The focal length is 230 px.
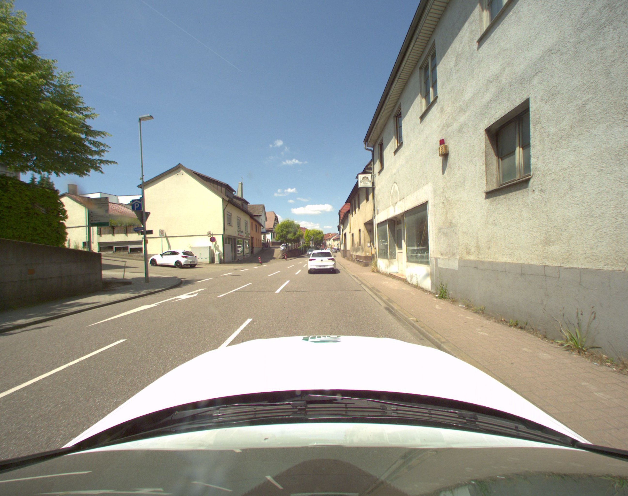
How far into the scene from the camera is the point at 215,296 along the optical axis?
7.57 m

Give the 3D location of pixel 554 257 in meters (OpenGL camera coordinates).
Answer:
(3.19, -0.14, -3.18)

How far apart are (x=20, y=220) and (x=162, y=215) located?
59.1 feet

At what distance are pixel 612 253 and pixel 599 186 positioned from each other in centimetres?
75

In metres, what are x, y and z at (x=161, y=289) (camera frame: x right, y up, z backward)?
(-6.73, -1.83, -10.06)

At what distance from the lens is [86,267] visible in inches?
348

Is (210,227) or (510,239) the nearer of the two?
(510,239)

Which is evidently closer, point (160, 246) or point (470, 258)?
point (470, 258)

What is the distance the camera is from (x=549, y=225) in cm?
324

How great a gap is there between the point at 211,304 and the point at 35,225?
28.1 ft

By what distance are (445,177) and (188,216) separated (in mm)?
25989

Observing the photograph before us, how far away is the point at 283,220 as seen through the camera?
44.3 meters

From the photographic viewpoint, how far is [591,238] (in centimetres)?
274

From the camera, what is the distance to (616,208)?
251 centimetres

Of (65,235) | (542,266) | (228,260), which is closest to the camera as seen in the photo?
(542,266)

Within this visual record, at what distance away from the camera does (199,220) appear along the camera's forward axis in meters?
25.2

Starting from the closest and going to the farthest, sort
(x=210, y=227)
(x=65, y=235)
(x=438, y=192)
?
(x=438, y=192)
(x=65, y=235)
(x=210, y=227)

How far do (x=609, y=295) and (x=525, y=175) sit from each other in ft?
6.38

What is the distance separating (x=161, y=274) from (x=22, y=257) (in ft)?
28.5

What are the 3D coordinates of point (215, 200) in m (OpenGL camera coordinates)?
(-11.03, 4.91, -25.18)

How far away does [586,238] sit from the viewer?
9.16 ft

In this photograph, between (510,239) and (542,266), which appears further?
(510,239)

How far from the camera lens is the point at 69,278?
825 cm
